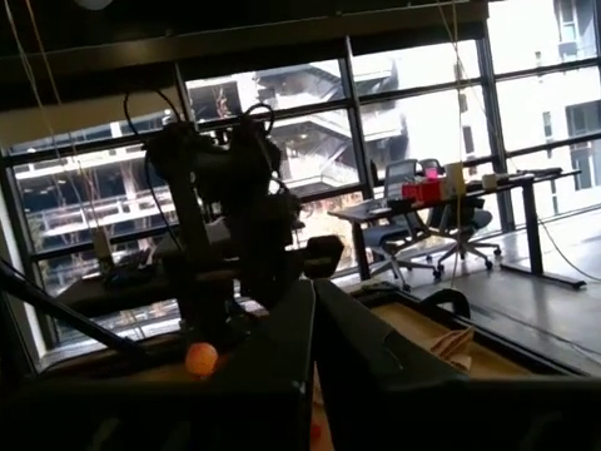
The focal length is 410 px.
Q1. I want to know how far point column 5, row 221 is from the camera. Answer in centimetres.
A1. 294.0 cm

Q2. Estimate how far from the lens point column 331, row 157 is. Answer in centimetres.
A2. 357.0 cm

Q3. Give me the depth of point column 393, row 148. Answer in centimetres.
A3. 371.8 cm

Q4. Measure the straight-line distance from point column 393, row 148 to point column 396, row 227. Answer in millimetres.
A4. 819 mm

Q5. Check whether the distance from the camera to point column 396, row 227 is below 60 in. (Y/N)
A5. N

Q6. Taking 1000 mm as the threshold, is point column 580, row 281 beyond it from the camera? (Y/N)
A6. Y

